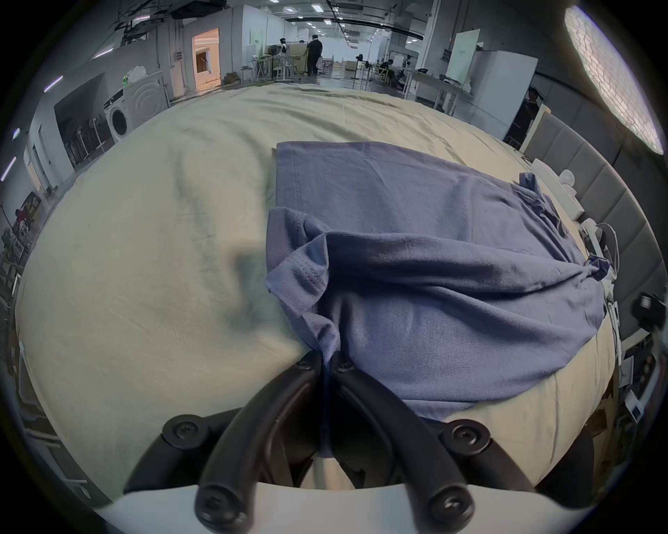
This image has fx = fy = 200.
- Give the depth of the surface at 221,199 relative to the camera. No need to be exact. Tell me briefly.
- The surface at 221,199 sits 0.14 metres from the camera.
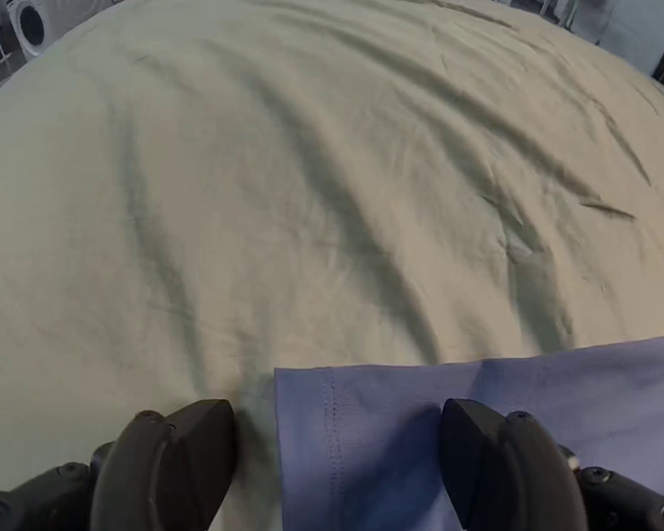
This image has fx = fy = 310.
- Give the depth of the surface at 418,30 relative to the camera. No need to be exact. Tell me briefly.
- The surface at 418,30 sits 0.27 metres from the camera.
